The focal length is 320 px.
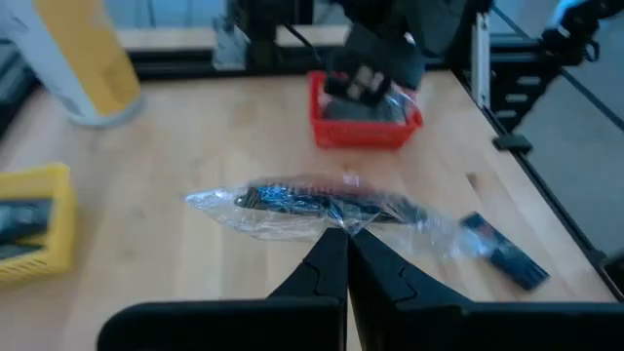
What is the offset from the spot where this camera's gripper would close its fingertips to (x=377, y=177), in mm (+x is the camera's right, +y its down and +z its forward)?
(75, -20, 317)

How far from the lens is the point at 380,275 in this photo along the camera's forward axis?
0.069m

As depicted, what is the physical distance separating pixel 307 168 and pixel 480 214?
9.04 inches

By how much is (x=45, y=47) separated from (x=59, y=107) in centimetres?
14.8

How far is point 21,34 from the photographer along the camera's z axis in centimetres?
34.7

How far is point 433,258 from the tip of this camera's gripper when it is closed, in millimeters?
285

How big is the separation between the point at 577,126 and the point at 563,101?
0.234 m

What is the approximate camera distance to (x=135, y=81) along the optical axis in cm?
47.1

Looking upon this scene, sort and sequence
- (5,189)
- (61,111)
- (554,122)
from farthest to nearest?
(554,122), (61,111), (5,189)

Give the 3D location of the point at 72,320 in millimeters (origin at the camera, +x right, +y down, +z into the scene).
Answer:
(-229, 134, 295)

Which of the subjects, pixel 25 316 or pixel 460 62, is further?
pixel 460 62

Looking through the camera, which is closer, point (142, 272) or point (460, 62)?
point (142, 272)

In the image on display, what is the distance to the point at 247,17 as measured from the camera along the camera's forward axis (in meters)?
0.495

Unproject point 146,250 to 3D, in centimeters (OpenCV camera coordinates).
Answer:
(-18.4, 7.8, 34.4)

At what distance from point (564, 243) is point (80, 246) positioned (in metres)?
0.560

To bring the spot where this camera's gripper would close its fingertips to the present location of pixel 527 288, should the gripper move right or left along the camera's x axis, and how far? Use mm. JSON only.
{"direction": "right", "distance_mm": 213}

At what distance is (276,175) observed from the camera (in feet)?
1.376

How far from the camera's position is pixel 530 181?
43.8 cm

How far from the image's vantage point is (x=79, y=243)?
34.4 centimetres

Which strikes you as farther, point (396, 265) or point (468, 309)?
point (396, 265)

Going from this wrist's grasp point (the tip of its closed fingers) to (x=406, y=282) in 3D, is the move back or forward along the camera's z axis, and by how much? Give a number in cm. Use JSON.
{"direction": "back", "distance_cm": 4.4}

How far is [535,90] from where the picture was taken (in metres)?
0.661

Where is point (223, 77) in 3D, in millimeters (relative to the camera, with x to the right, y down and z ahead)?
(-158, -176, 547)

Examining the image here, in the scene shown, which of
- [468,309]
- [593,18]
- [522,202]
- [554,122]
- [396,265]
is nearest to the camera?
[468,309]

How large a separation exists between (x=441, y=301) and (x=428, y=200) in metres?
0.373

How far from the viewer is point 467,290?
13.25 inches

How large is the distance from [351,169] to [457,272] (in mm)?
181
